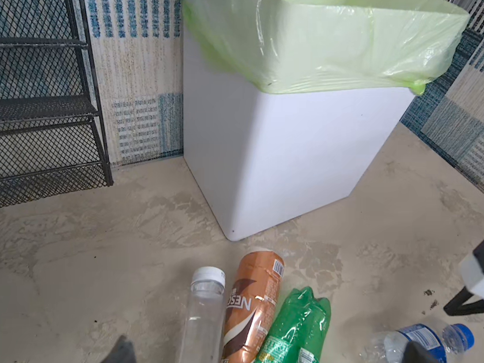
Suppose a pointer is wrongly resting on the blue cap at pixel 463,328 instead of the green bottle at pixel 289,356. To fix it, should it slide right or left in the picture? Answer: Left
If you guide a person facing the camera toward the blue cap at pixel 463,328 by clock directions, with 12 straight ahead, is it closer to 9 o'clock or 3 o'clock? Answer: 9 o'clock
